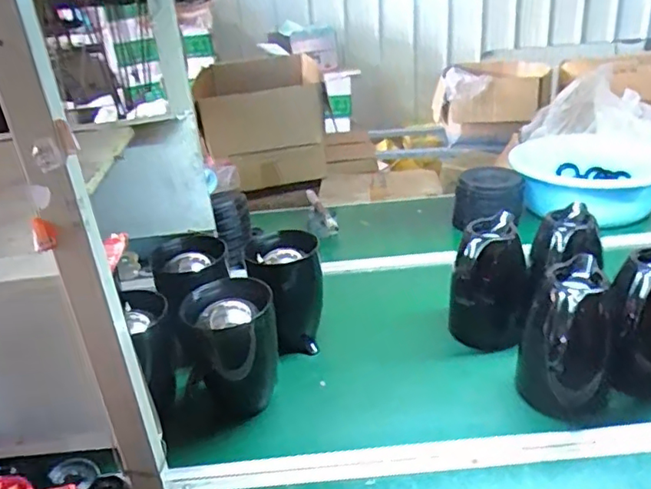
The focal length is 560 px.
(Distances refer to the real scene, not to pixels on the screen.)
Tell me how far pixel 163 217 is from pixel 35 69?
2.204 ft

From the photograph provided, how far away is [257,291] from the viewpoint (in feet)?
2.750

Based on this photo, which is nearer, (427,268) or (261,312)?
(261,312)

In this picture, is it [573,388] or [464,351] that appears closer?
[573,388]

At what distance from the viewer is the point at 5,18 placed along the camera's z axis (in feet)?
1.496

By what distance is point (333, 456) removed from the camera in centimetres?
75.8

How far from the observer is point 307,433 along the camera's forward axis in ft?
2.967

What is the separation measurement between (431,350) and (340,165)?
121.9 cm

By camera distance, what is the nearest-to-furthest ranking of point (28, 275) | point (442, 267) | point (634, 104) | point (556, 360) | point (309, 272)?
point (28, 275) < point (556, 360) < point (309, 272) < point (442, 267) < point (634, 104)

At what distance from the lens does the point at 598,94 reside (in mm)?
2007

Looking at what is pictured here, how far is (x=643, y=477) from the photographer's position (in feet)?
2.306

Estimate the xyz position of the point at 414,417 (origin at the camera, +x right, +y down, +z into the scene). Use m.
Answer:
(0.143, 0.279, 0.902)

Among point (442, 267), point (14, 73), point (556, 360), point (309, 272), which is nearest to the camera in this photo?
point (14, 73)

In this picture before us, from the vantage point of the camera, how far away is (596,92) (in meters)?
2.007

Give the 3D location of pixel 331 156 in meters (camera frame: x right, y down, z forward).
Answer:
(0.022, -0.340, 2.163)

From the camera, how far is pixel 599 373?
796 mm

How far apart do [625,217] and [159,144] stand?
1036 mm

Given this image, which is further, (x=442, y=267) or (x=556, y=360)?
(x=442, y=267)

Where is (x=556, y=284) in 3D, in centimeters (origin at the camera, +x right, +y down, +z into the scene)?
(32.5, 5.5, 78.4)

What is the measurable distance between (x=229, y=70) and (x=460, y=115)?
122.1 centimetres

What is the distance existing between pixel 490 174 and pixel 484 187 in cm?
3.5

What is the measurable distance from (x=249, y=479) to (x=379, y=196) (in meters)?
1.250

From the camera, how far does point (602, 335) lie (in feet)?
2.469
